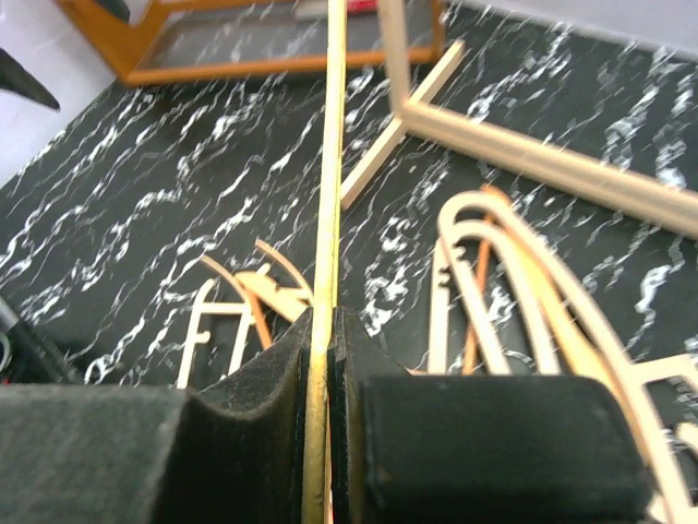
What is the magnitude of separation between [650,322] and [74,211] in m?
0.70

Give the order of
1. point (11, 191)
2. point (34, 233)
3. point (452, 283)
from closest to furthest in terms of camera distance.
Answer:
point (452, 283), point (34, 233), point (11, 191)

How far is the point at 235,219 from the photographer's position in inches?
20.85

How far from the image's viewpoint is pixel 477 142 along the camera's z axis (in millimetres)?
473

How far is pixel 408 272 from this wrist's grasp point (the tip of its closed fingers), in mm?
312

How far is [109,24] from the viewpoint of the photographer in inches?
24.45

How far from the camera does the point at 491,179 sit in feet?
1.58

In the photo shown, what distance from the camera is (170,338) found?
1.563 feet

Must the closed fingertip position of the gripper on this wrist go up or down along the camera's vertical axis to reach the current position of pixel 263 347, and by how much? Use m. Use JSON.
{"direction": "down", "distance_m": 0.065}

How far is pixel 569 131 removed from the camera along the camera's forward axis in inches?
19.24

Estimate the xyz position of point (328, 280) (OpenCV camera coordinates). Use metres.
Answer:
(-0.006, 0.004, 0.119)

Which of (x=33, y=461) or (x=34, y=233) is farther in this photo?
(x=34, y=233)

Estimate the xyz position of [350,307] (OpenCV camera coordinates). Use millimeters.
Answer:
(1, 43, 449)

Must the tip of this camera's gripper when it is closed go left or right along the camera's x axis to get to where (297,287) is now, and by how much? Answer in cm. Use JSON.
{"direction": "left", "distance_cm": 4.9}

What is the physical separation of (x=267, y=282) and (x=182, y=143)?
0.30m

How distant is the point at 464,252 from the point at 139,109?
1.789 ft

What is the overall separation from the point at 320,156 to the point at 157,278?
0.813 feet

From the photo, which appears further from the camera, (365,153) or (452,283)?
(365,153)

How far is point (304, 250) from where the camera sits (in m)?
0.49

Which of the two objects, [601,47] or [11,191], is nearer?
[601,47]

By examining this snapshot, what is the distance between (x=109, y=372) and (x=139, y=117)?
1.295 ft

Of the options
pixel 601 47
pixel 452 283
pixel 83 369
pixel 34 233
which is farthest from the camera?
pixel 34 233

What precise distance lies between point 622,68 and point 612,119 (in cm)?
8.2

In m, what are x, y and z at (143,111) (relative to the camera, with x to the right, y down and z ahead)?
(-0.318, -0.237, 0.656)

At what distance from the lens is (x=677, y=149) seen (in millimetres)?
452

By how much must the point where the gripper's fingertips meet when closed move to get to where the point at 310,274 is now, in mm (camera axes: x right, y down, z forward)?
(-36, -7, 326)

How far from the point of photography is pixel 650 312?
388 mm
